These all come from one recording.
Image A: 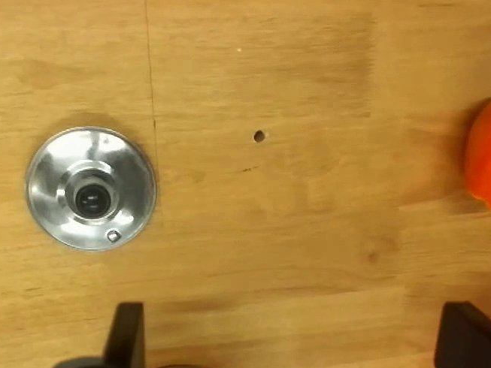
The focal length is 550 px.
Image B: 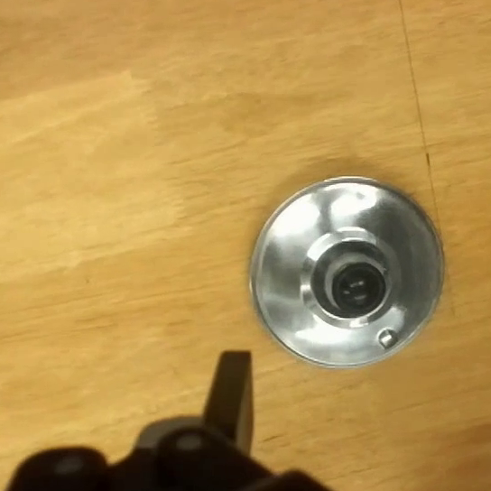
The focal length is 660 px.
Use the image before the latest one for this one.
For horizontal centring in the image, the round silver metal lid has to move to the right.
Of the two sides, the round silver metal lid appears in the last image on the right.
